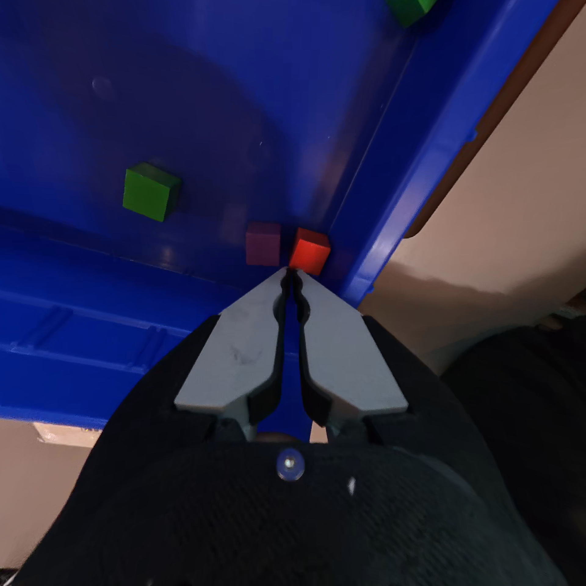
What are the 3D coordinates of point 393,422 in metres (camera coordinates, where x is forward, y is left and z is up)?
(0.061, -0.025, -0.032)

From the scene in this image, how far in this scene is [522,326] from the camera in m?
0.222

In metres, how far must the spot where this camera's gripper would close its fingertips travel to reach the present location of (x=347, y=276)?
0.039

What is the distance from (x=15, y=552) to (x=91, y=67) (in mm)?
1104

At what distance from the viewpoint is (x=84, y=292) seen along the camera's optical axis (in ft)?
0.453

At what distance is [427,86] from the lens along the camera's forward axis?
0.097 meters

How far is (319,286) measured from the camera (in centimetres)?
11.4

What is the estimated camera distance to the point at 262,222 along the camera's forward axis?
15.4 centimetres

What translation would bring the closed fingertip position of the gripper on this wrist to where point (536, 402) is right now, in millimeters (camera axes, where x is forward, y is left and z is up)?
(38, -190, -100)

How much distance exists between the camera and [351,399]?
66mm

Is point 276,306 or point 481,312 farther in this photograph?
point 481,312

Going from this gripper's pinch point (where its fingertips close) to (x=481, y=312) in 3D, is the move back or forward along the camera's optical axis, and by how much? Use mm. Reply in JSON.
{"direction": "forward", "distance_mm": 58}

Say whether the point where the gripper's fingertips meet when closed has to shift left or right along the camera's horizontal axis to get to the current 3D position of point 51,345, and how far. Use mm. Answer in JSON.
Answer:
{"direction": "left", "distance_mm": 112}

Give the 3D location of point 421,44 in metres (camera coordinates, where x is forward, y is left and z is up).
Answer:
(0.106, -0.056, 0.107)

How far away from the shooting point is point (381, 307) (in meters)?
0.204

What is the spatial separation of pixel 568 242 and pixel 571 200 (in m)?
0.034

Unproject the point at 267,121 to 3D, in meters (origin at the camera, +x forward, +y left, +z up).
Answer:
(0.126, 0.013, 0.088)

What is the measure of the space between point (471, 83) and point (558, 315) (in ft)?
0.771

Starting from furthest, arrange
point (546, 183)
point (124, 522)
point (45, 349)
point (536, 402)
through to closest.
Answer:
point (536, 402) > point (546, 183) > point (45, 349) > point (124, 522)

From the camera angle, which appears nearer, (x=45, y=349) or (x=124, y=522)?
(x=124, y=522)

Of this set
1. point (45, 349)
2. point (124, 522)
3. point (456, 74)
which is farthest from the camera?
point (45, 349)

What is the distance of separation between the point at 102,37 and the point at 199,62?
0.134 feet

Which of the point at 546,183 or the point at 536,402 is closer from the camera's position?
the point at 546,183

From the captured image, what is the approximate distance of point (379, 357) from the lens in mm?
78

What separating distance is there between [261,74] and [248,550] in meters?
0.163

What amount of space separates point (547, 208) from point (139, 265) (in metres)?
0.272

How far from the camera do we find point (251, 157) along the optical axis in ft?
0.444
